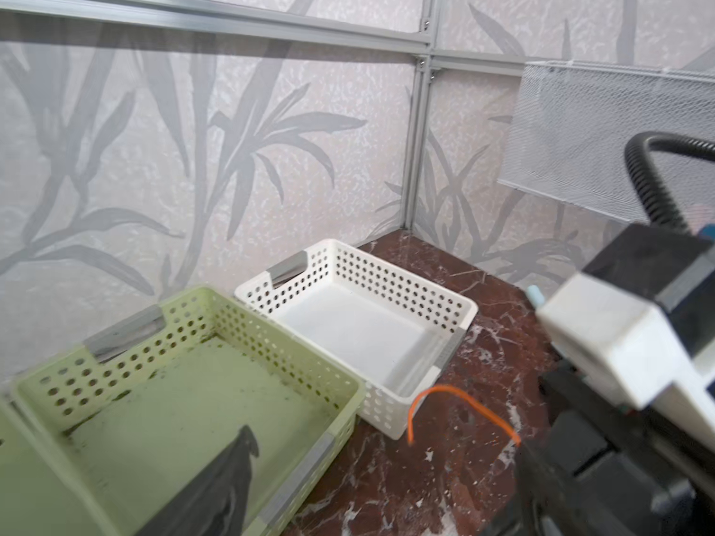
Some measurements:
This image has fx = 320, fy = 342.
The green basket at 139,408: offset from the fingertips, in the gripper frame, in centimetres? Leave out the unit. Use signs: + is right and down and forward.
[-29.6, 22.1, 21.5]
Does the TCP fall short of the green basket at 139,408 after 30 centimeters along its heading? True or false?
False
